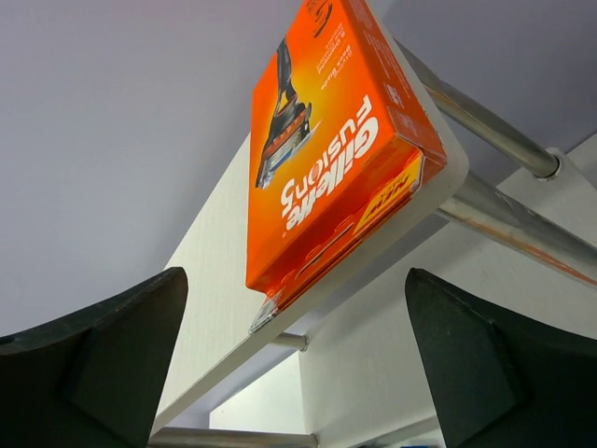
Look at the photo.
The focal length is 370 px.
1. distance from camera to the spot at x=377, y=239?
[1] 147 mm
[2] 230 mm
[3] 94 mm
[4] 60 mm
1
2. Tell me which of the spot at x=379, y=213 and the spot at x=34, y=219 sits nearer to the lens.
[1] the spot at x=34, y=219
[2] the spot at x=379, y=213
2
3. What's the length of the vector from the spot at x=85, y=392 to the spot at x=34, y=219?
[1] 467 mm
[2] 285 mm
1
